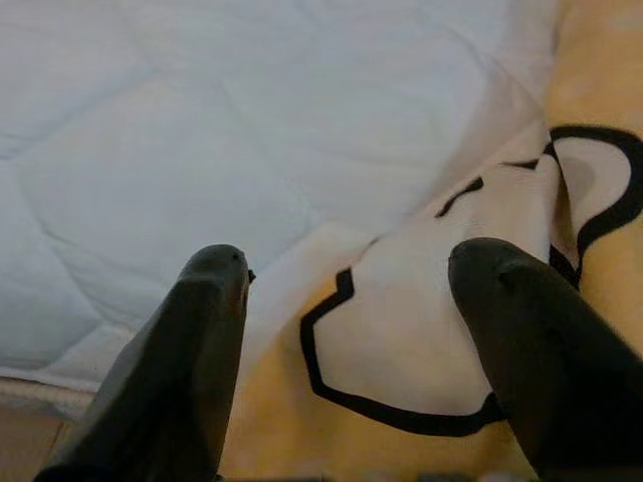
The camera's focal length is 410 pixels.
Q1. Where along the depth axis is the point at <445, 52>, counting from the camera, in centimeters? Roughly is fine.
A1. approximately 23 cm

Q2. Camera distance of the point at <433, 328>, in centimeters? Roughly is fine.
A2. approximately 11 cm

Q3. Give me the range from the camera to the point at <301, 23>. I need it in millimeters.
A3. approximately 241 mm

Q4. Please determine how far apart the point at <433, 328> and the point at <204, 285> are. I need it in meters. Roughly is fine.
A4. approximately 0.06 m

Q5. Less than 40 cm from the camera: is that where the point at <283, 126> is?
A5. yep

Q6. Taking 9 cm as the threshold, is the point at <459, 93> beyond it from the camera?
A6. yep

